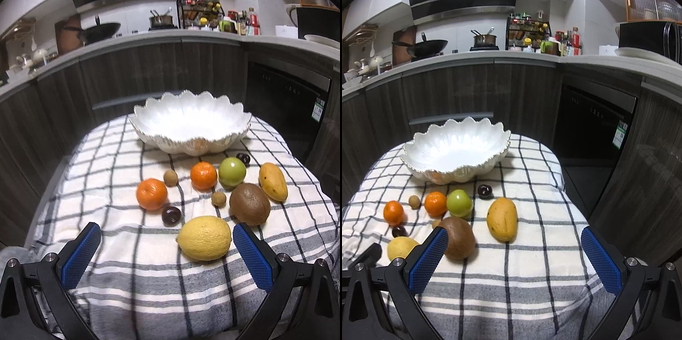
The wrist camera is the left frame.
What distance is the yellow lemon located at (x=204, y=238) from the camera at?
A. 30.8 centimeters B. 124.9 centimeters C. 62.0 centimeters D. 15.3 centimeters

D

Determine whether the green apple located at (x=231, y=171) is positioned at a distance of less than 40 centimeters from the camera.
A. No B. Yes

B

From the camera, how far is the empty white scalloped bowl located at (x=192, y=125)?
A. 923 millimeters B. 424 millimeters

B

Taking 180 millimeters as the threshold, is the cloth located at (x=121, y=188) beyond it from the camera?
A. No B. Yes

B

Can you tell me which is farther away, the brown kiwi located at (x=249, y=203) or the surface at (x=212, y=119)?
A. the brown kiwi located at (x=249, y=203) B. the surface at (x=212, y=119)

B

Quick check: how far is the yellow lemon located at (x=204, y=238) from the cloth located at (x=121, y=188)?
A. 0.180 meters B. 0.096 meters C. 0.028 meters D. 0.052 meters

A

